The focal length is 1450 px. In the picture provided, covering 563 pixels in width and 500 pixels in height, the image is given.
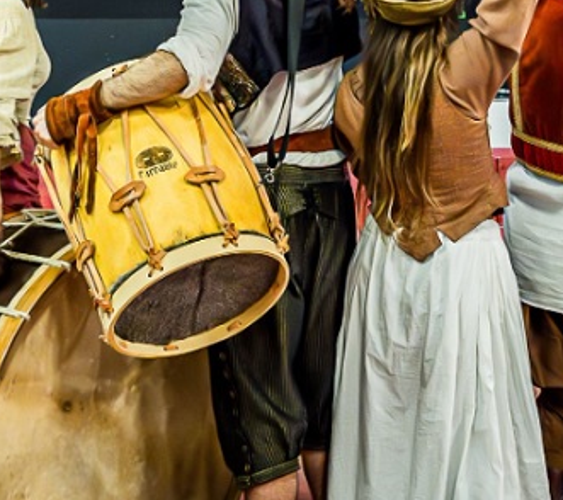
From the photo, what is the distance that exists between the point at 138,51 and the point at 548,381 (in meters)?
5.42

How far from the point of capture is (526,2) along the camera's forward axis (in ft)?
8.39

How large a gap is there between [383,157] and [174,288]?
0.48 meters

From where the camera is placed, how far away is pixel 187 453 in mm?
3124

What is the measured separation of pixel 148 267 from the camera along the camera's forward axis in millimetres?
2523

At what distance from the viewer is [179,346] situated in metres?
2.69

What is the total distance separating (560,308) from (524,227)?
0.18 m

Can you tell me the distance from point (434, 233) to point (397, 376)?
29cm

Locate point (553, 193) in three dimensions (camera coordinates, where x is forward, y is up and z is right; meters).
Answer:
(2.98, 0.12, 0.55)

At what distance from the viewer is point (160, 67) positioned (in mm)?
2677

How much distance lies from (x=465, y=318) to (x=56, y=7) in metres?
5.66

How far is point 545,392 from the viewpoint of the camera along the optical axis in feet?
10.1

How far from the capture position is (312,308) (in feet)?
10.0

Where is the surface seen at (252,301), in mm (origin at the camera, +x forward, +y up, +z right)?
(2765, -98, -55)

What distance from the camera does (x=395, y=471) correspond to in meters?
2.90

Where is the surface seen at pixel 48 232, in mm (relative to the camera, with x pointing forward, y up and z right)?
(2917, 36, -471)

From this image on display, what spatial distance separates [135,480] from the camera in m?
3.02

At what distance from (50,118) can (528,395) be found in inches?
40.7
